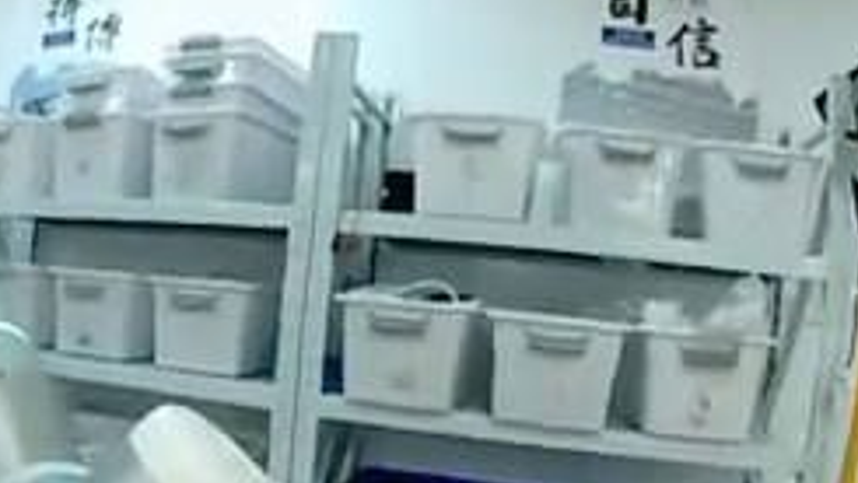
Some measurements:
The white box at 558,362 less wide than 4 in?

No.

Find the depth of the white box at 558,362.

About 145.5 cm.

